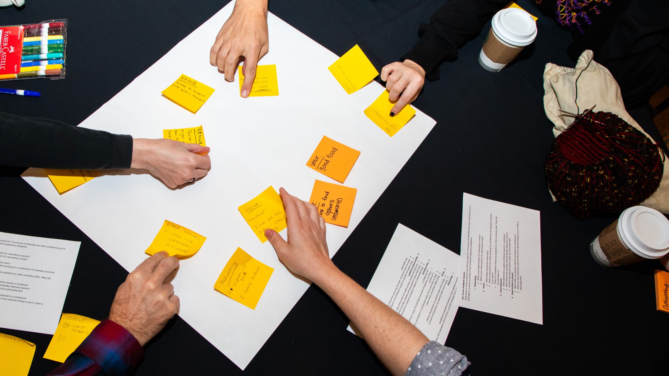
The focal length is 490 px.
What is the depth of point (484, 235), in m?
0.790
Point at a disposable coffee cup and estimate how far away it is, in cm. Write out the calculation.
Position in the image: (507, 38)
Edge pixels: (485, 67), (526, 12)
Size in pixels = sqrt((526 - 485)^2 + (67 - 12)^2) = 69 px
Physical size ≈ 12.2 cm
Distance from the camera = focal length * physical size / size in pixels = 490 * 12.2 / 69 = 86.6 cm
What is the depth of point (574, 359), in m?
0.730
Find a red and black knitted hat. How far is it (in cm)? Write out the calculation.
Position in the image: (602, 166)
Edge pixels: (544, 171), (662, 160)
Size in pixels = sqrt((662 - 544)^2 + (171 - 160)^2) = 119 px
Physical size ≈ 18.6 cm
Distance from the camera = focal length * physical size / size in pixels = 490 * 18.6 / 119 = 76.6 cm
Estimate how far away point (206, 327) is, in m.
0.686
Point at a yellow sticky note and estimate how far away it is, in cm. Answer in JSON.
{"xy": [4, 361], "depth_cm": 64.8}
